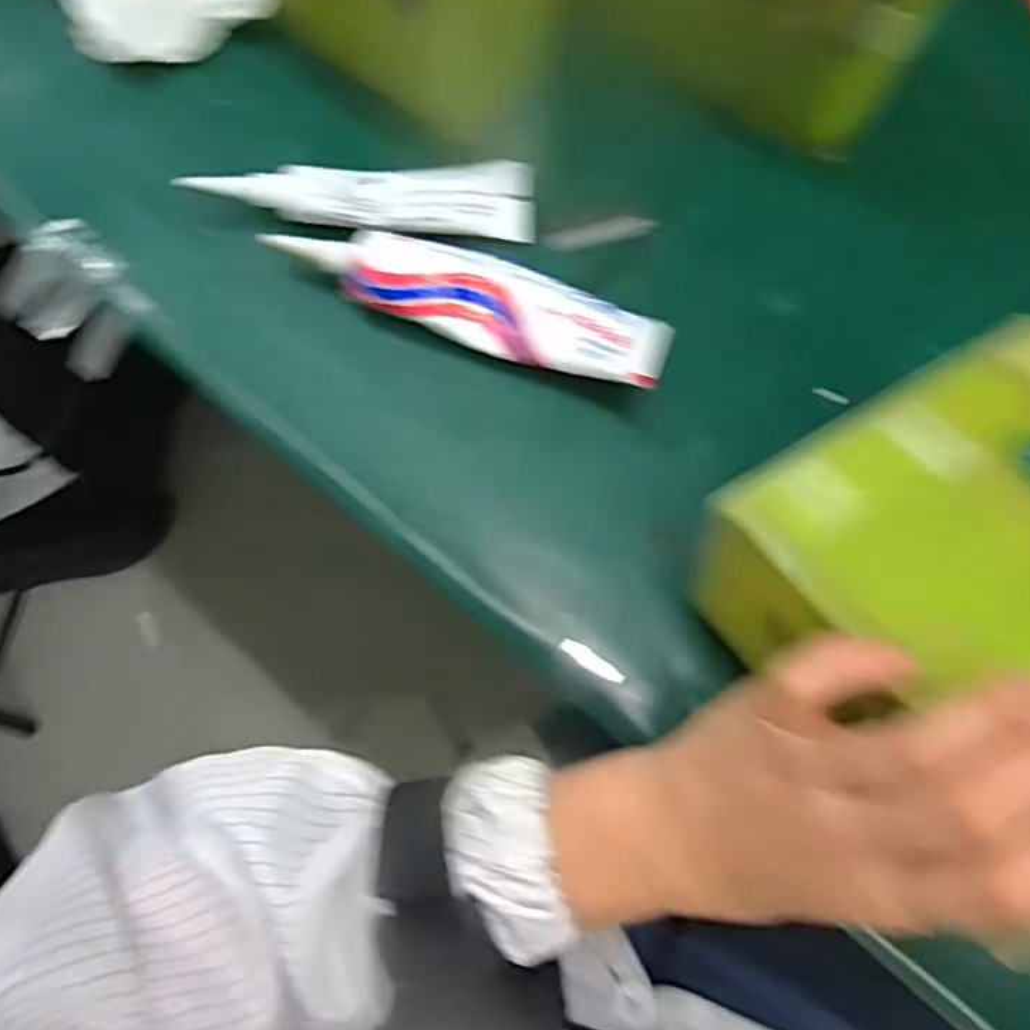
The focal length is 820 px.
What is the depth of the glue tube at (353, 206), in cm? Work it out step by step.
Endpoints: (172, 183), (534, 183)
Physical size ≈ 17.1 cm
Size in pixels = 534 - 172 = 362 px
Distance = focal length * physical size / size in pixels = 820 * 17.1 / 362 = 38.7 cm
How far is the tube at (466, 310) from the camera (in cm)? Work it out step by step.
Endpoints: (262, 235), (664, 368)
Physical size ≈ 18.5 cm
Size in pixels = sqrt((664 - 262)^2 + (368 - 235)^2) = 423 px
Distance = focal length * physical size / size in pixels = 820 * 18.5 / 423 = 35.9 cm
